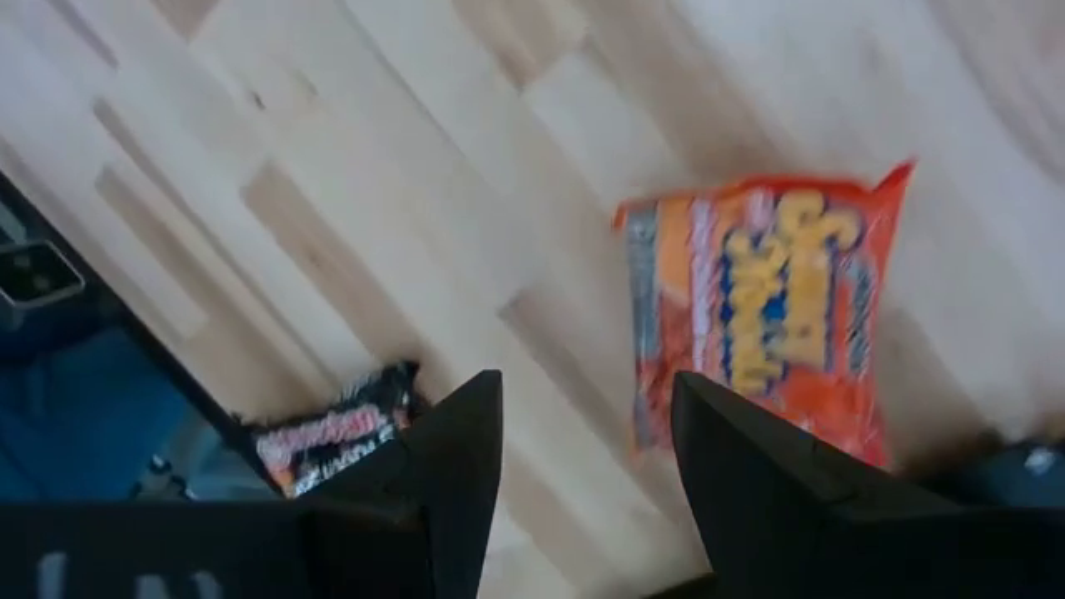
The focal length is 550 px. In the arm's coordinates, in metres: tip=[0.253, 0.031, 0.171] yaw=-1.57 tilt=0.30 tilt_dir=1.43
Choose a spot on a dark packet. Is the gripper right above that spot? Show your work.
Dark packet: pixel (308, 446)
Where the gripper would land: (662, 248)
Offset right in the image: about -0.207 m
Offset up in the image: about -0.141 m
Image right, in the arm's axes = (cos(yaw), sin(yaw)) = (cos(-1.57), sin(-1.57)) = (0.001, -1.000)
Image up, in the arm's axes = (-sin(yaw), cos(yaw)) = (1.000, 0.001)
Move = offset right * image right + offset up * image up = -0.207 * (0.001, -1.000) + (-0.141) * (1.000, 0.001) = (-0.141, 0.207) m
Goal = tip + move = (0.253, 0.031) + (-0.141, 0.207) = (0.112, 0.238) m
Length of the move = sqrt((-0.141)^2 + 0.207^2) = 0.250 m
Lined up (within 0.02 m)? 0.250 >= 0.02, so no
